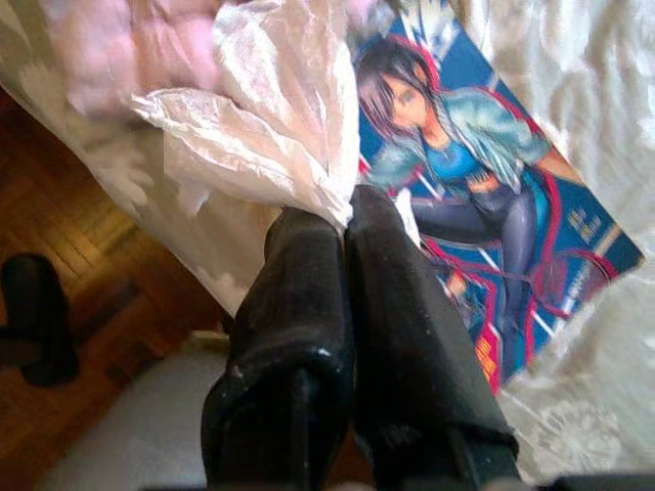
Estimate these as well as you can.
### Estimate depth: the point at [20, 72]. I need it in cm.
23

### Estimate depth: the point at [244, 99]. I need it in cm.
9

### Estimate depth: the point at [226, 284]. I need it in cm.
26

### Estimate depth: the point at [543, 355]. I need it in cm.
25

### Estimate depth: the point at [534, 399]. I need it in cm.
26

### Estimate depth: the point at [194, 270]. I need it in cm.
27

